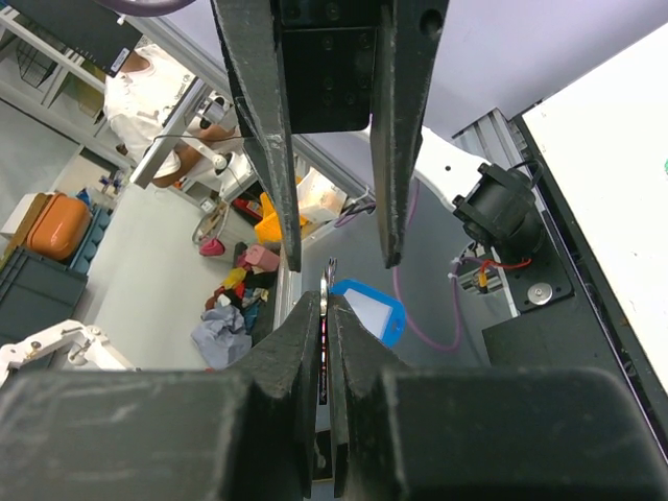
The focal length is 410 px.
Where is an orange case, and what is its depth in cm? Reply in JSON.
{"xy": [56, 234], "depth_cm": 205.1}
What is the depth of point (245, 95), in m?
0.14
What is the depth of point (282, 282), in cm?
97.2
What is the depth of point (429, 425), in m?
0.03
